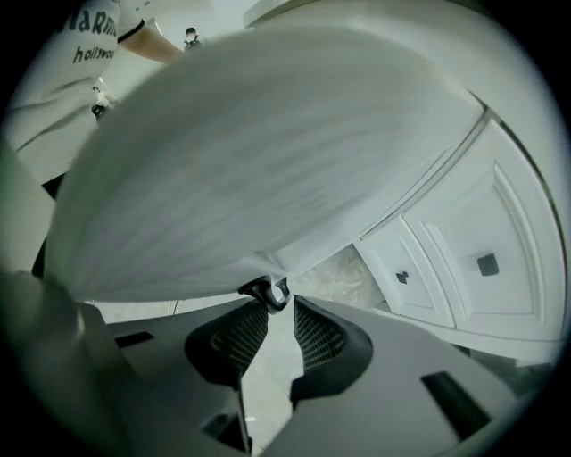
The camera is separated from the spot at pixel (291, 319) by fifty-five centimetres.
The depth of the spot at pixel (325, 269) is sixty-two centimetres.
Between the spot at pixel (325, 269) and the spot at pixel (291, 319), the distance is twenty-eight centimetres.
